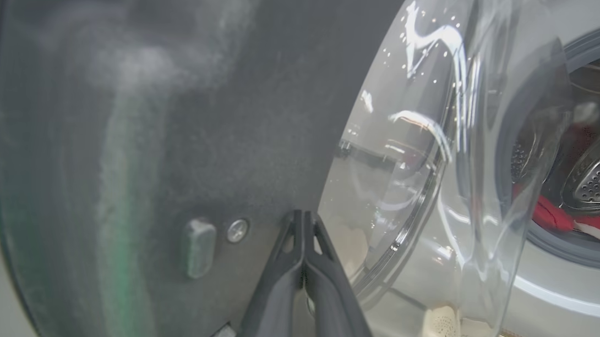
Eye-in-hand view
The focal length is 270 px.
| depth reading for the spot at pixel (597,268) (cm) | 35.4 |
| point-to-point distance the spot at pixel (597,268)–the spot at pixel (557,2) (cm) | 37.7 |
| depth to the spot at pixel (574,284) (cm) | 37.2 |
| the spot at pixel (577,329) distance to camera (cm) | 38.1 |
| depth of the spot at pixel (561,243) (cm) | 37.6 |
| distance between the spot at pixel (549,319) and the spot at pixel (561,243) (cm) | 14.4 |
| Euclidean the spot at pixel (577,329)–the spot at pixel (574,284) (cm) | 8.9 |
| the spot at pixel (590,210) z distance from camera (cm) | 38.8 |
